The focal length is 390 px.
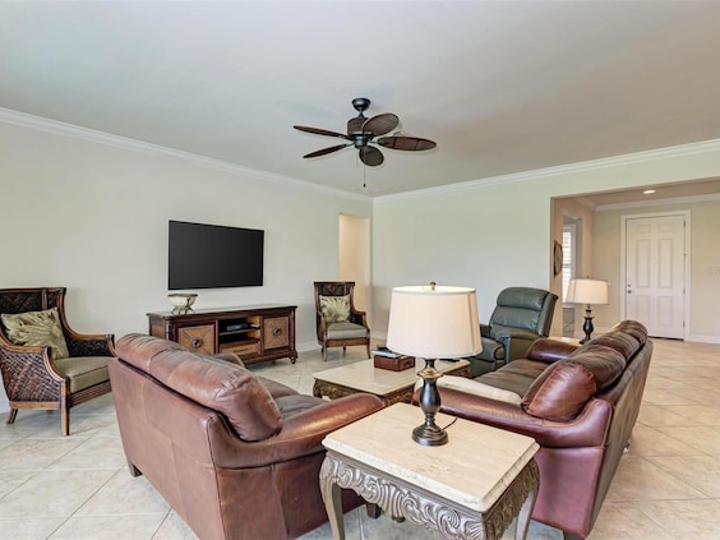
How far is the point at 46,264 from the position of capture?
342cm

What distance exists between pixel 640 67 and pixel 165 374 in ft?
10.8

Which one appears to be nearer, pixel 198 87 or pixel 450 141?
pixel 198 87

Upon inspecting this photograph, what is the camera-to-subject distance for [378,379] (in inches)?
115

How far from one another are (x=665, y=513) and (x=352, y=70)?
9.96 feet

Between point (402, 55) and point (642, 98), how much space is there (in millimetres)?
2005

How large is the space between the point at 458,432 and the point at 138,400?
1.44 m

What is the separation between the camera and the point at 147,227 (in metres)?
4.11

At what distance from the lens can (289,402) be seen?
2.22m

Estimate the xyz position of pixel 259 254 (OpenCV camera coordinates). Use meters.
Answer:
(-1.34, -0.20, 5.15)

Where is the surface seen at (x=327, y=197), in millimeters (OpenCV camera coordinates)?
(-523, -1145, 6144)

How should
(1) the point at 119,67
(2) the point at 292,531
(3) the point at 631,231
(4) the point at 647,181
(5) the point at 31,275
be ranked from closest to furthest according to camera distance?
1. (2) the point at 292,531
2. (1) the point at 119,67
3. (5) the point at 31,275
4. (4) the point at 647,181
5. (3) the point at 631,231

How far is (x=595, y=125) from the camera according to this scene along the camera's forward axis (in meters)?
3.61

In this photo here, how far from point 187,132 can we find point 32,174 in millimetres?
1364

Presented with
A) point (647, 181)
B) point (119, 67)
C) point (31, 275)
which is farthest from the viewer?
point (647, 181)

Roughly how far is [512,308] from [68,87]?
15.2 feet

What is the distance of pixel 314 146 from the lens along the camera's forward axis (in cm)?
408

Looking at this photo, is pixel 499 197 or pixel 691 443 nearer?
pixel 691 443

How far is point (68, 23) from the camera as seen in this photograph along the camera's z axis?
80.4 inches

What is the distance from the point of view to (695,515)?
2032mm

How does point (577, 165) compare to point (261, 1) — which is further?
point (577, 165)

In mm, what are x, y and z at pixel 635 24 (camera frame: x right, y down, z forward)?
(1469, -1313, 2158)

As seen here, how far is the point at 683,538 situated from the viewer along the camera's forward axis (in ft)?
6.09
